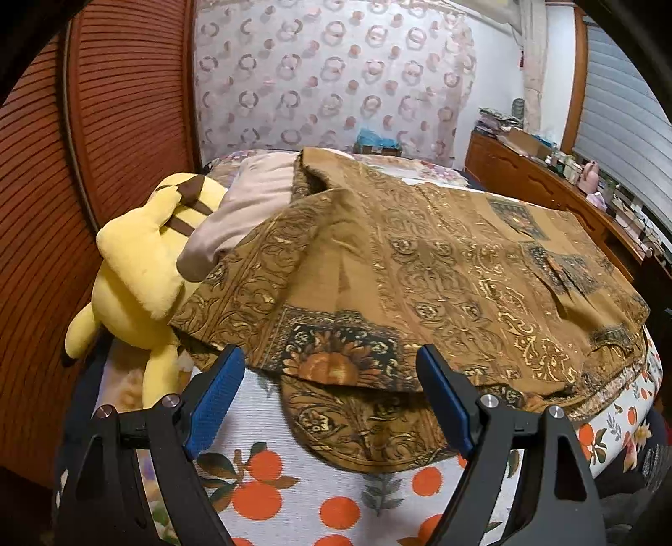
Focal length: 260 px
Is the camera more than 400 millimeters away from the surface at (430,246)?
No.
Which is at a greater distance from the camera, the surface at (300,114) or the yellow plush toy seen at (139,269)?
The surface at (300,114).
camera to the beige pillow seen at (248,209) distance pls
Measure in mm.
242 millimeters.
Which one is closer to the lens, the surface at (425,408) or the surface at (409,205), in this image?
The surface at (425,408).
